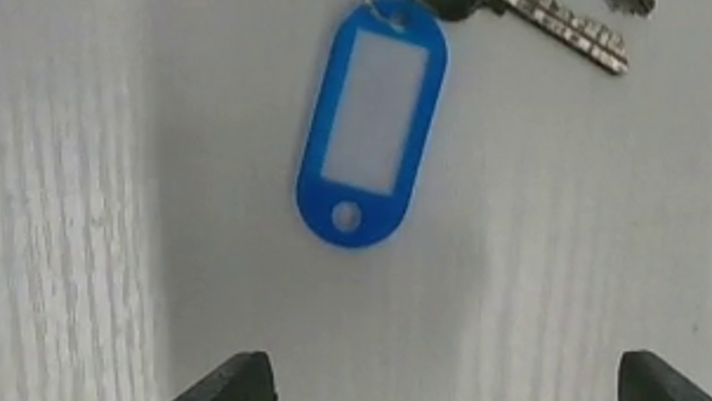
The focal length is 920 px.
4 centimetres of clearance, enough for the blue-tagged key seen at [385, 67]? Answer yes or no. Yes.
What is the longest dimension of the blue-tagged key seen at [385, 67]? No need to be exact. Don't use digits. Five centimetres.
What's the z-distance of the blue-tagged key seen at [385, 67] from the camera? No need to be exact. Don't use digits. Eighteen centimetres.
